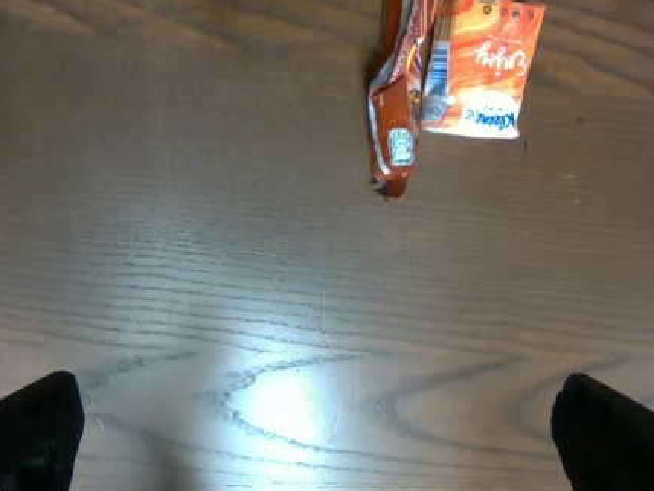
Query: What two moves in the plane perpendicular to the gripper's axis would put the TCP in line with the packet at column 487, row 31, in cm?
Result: right by 9 and up by 5
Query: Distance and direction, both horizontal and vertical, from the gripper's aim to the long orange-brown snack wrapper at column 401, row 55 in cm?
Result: right by 4 and up by 4
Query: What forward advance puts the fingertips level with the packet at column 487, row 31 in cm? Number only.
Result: 20
